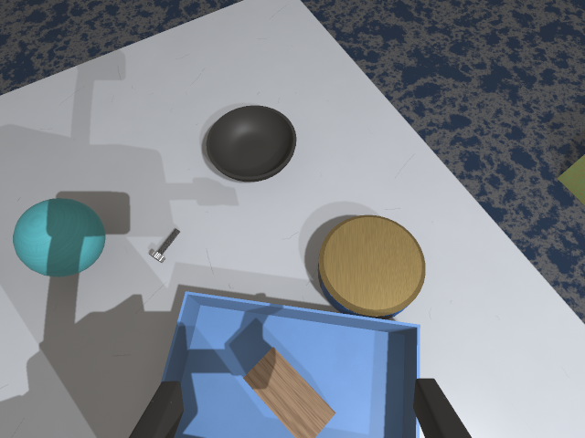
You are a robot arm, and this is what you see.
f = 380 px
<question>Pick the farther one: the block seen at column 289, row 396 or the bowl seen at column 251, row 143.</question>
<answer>the bowl</answer>
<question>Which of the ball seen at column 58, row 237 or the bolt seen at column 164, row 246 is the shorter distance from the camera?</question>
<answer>the ball</answer>
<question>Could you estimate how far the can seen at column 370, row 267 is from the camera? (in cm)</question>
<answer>29.6 centimetres</answer>
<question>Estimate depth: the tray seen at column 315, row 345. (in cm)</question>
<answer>30.4 centimetres</answer>
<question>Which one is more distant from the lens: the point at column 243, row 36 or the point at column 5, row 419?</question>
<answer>the point at column 243, row 36</answer>
